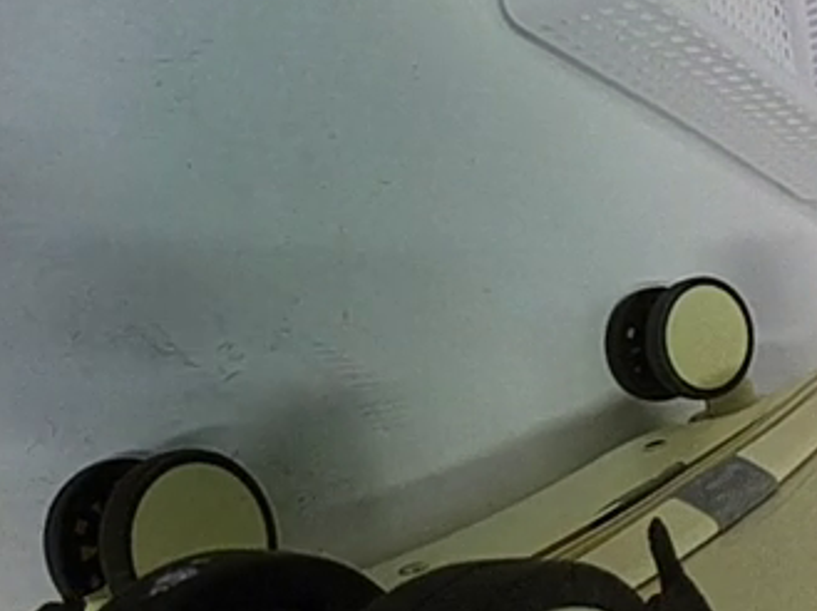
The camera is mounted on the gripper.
In order to be centred horizontally, the cream caster wheel seen at (679, 341) would have to be shifted to the left.
The side of the image the cream-and-black wheel seen at (187, 502) must move toward to reach the cream caster wheel seen at (679, 341) is the right.
Judged by distance to the camera, the cream caster wheel seen at (679, 341) versus the cream-and-black wheel seen at (187, 502) is farther.
